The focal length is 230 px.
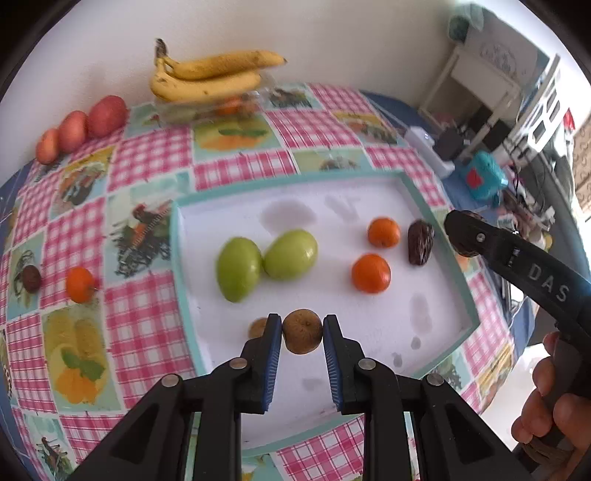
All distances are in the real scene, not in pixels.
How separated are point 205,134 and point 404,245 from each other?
30.5 cm

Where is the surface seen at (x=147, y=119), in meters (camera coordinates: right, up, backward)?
(-0.264, 0.244, -0.270)

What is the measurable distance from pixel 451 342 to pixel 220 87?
44.4 centimetres

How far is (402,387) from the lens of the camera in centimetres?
6.5

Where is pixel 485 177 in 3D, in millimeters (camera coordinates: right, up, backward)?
(370, 164, -315)

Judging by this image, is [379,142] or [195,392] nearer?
[195,392]

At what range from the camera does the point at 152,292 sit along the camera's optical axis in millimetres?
179

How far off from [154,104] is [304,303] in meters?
0.330

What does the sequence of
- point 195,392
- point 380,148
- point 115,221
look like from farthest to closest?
point 380,148 → point 115,221 → point 195,392

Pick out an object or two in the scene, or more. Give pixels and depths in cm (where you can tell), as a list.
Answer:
- brown fruit [301,331]: 11.2 cm
- tray [177,259]: 17.4 cm
- orange [79,284]
- desk [148,315]: 17.0 cm

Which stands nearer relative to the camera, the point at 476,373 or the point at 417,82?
the point at 476,373

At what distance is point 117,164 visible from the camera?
0.218m

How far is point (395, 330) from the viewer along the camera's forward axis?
21.0 centimetres

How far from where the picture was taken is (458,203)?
32.5 centimetres

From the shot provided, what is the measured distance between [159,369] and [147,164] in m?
0.242

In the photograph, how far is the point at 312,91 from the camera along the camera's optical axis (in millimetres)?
377

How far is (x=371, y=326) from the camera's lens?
207 mm

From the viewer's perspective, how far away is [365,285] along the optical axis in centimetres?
19.9
